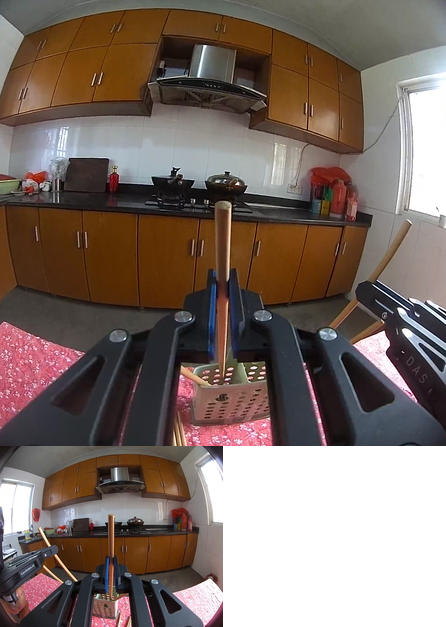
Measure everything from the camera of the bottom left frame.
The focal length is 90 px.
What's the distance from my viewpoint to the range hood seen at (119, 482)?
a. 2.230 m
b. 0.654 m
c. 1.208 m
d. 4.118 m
c
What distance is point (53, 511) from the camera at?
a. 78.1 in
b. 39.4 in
a
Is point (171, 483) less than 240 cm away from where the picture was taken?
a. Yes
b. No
a
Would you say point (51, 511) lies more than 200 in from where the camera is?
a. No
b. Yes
a
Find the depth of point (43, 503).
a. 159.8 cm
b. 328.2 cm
a
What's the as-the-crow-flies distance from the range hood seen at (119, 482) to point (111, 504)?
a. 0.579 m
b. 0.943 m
a
